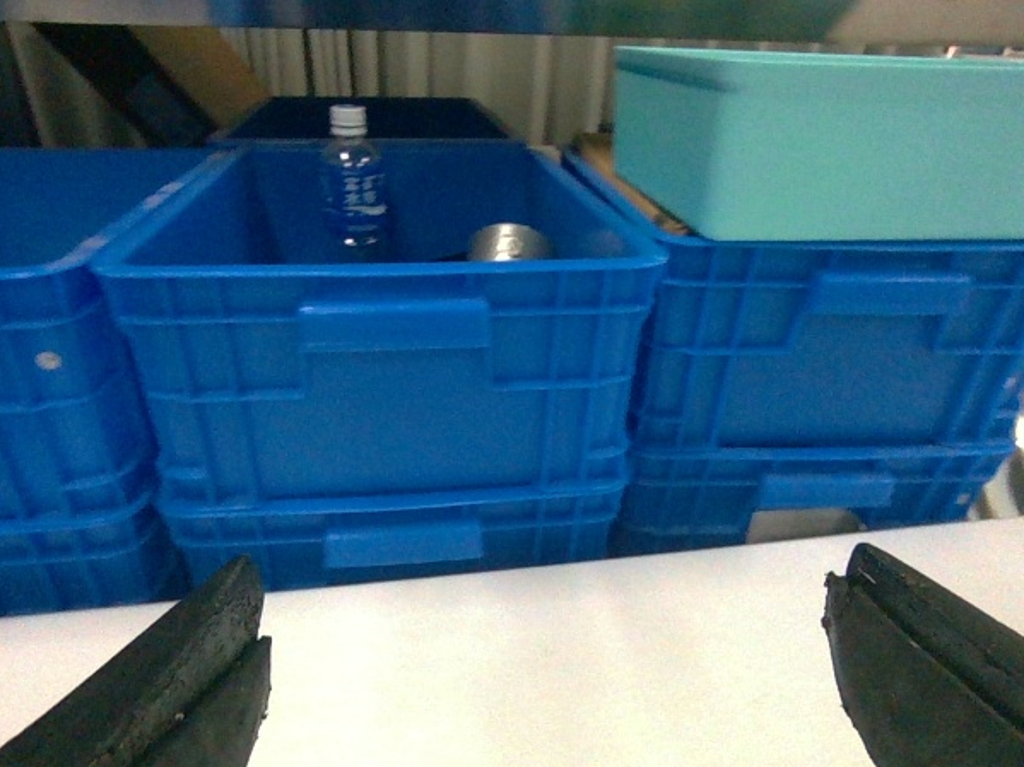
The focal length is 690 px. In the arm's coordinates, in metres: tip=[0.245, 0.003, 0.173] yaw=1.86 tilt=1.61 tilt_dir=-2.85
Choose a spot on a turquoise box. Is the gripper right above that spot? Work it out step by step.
Turquoise box: at (819, 137)
Spot straight below the gripper: below the picture
Error right in the picture ~ 0.183 m
Error up in the picture ~ 0.350 m
Picture right, in the arm's axes = (cos(yaw), sin(yaw)) = (cos(1.86), sin(1.86)) = (-0.285, 0.958)
Picture up, in the arm's axes = (-sin(yaw), cos(yaw)) = (-0.958, -0.285)
Move = error right * picture right + error up * picture up = 0.183 * (-0.285, 0.958) + 0.350 * (-0.958, -0.285) = (-0.387, 0.076) m
Goal = tip + move = (0.245, 0.003) + (-0.387, 0.076) = (-0.142, 0.079) m
Length of the move = sqrt((-0.387)**2 + 0.076**2) = 0.394 m
Lined up (within 0.02 m)? 0.394 >= 0.02, so no
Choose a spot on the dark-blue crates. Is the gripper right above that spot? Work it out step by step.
Dark-blue crates: at (392, 376)
Spot straight below the gripper: below the picture
Error right in the picture ~ -0.064 m
Error up in the picture ~ 0.293 m
Picture right, in the arm's axes = (cos(yaw), sin(yaw)) = (cos(1.86), sin(1.86)) = (-0.285, 0.958)
Picture up, in the arm's axes = (-sin(yaw), cos(yaw)) = (-0.958, -0.285)
Move = error right * picture right + error up * picture up = -0.064 * (-0.285, 0.958) + 0.293 * (-0.958, -0.285) = (-0.262, -0.145) m
Goal = tip + move = (0.245, 0.003) + (-0.262, -0.145) = (-0.017, -0.142) m
Length of the move = sqrt((-0.262)**2 + (-0.145)**2) = 0.299 m
Lined up (within 0.02 m)? 0.299 >= 0.02, so no
